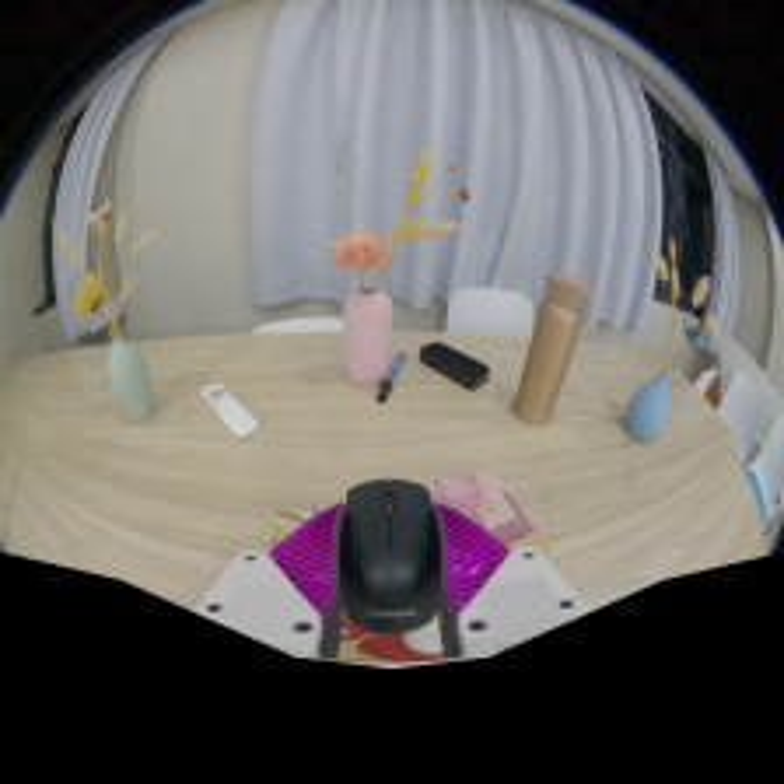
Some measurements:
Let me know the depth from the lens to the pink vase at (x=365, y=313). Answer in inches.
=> 15.8 inches
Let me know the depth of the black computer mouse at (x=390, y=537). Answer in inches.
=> 4.6 inches
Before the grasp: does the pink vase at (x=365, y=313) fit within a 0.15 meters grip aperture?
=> yes
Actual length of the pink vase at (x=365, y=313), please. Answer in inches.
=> 5.5 inches
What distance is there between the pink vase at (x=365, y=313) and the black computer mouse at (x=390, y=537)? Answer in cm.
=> 33.2 centimeters
